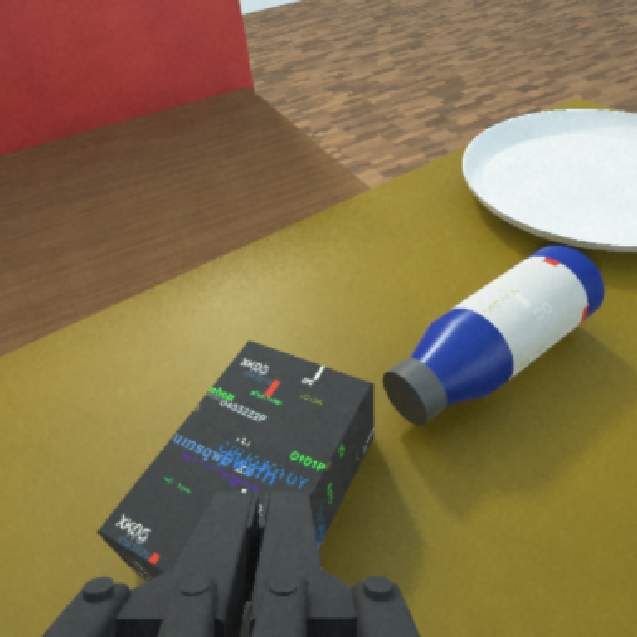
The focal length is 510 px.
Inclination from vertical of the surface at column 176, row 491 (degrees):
90 degrees
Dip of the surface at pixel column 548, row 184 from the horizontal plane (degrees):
0 degrees
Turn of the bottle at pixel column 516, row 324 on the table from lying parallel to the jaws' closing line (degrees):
36 degrees
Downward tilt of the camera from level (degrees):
45 degrees
